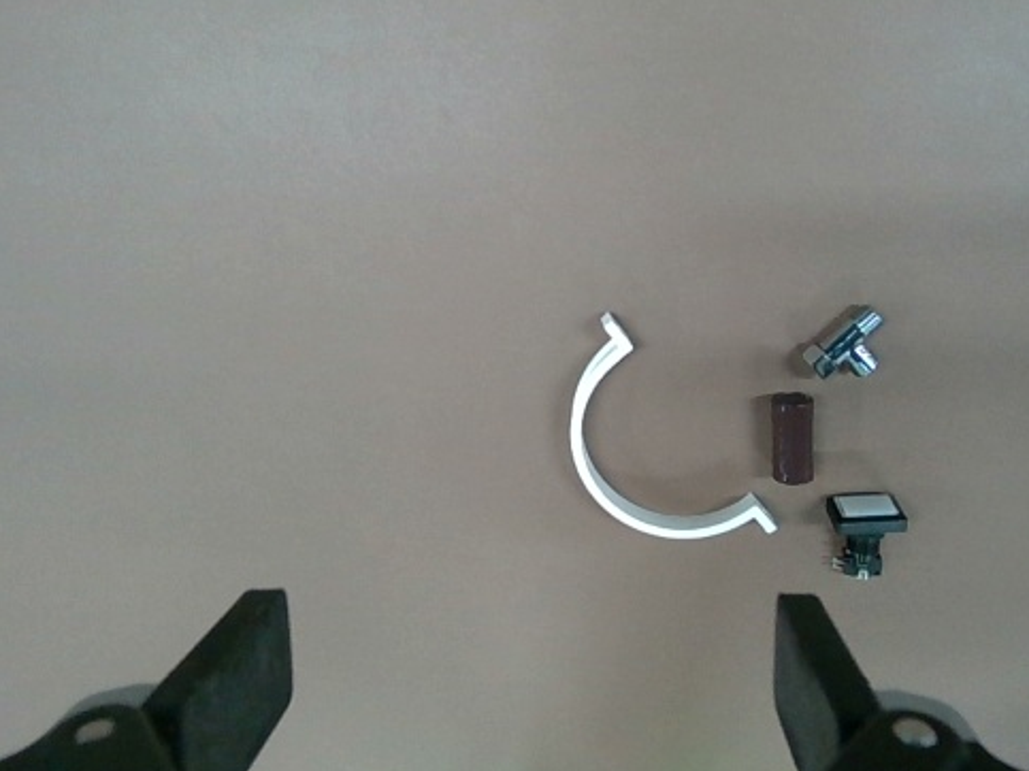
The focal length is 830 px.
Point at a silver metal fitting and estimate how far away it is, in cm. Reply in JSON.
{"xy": [840, 350], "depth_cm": 57.9}
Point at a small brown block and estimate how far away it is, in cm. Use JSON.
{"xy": [793, 409], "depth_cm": 58.6}
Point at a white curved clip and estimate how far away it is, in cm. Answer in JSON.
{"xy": [674, 527], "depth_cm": 61.4}
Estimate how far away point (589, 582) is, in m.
0.641
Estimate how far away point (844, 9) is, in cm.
54.5
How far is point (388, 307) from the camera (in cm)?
59.6
